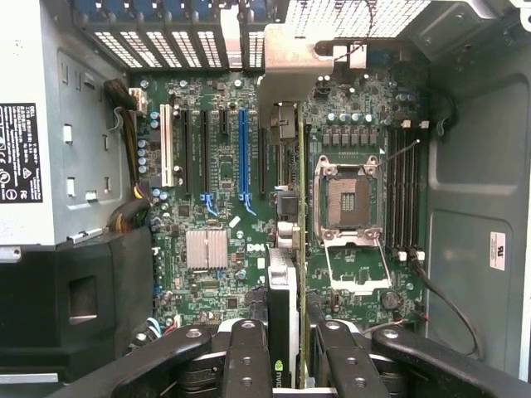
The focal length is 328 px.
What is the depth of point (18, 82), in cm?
20.7
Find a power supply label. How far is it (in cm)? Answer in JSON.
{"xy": [18, 152], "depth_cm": 21.0}
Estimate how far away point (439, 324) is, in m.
0.350
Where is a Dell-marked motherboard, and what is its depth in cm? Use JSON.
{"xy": [217, 166], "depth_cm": 35.9}
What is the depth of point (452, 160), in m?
0.331
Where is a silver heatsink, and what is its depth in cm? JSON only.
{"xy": [206, 248], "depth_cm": 36.1}
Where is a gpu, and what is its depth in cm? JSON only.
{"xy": [282, 307], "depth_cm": 12.3}
